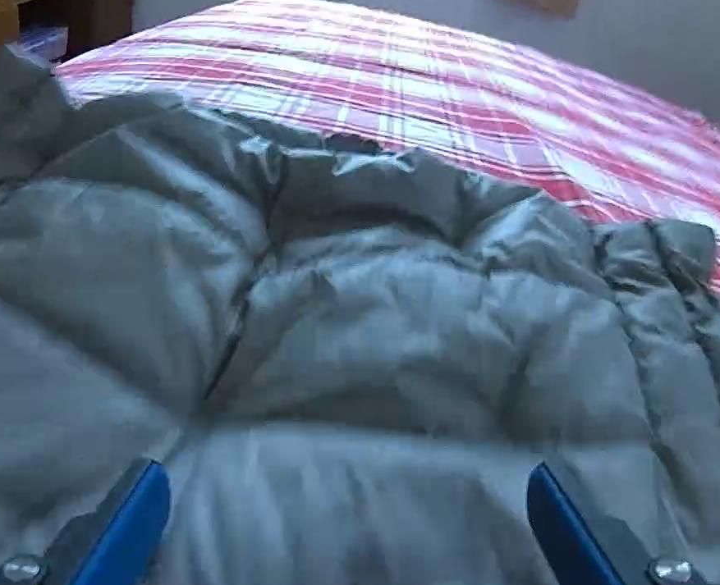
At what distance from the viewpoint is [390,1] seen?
1.836 metres

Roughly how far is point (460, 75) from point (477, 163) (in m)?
0.348

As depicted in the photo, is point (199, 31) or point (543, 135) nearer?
point (543, 135)

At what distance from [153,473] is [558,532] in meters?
0.085

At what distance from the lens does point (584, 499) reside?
87 mm

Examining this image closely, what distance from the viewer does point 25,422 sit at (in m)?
0.110

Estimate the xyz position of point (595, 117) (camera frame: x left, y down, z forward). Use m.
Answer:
(-0.372, -0.281, 0.707)

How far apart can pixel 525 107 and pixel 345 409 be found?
0.609 metres

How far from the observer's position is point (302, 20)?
0.872 meters

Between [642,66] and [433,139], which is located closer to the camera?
[433,139]

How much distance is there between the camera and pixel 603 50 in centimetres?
177.1

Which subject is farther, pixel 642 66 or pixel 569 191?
pixel 642 66

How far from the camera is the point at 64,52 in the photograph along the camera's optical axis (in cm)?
156.7

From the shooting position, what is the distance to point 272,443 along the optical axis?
0.419 ft

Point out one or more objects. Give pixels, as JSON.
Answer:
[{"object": "jacket", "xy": [325, 328]}]

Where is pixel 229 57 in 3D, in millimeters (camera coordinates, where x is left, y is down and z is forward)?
(162, -303, 583)

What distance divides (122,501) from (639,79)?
233.2 centimetres

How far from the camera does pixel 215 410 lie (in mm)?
137
